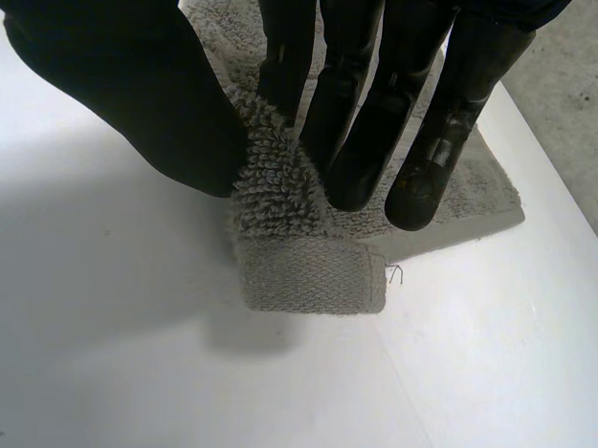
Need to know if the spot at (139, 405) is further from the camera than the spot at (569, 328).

no

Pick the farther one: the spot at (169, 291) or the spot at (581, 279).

the spot at (581, 279)

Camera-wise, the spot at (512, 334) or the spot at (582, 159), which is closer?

the spot at (512, 334)

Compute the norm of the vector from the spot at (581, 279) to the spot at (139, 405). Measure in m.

~0.471 m

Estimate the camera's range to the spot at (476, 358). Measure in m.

~0.224 m

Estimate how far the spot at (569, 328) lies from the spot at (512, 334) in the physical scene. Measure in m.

~0.113 m

